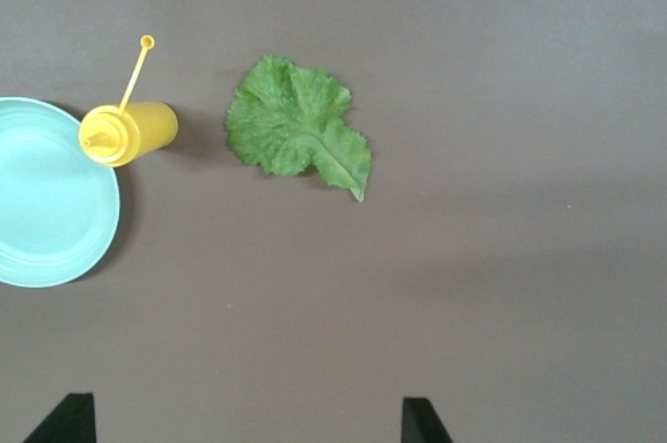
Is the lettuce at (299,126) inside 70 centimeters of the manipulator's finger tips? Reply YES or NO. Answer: YES
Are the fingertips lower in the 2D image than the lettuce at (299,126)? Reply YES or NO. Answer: YES
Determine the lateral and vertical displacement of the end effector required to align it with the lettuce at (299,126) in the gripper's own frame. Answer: right: 2.7 centimeters and up: 10.9 centimeters
